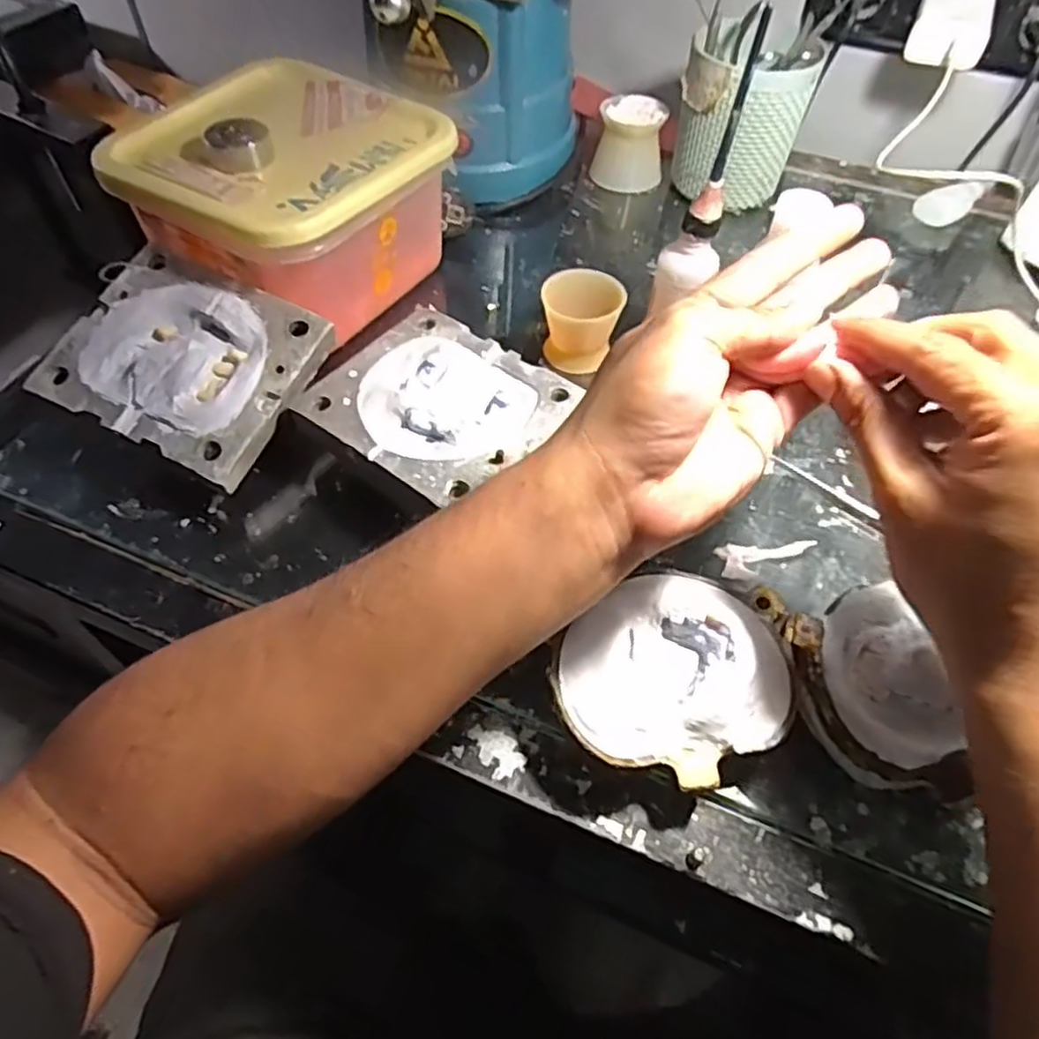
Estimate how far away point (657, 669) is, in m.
0.299
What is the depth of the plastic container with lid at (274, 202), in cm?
47.0
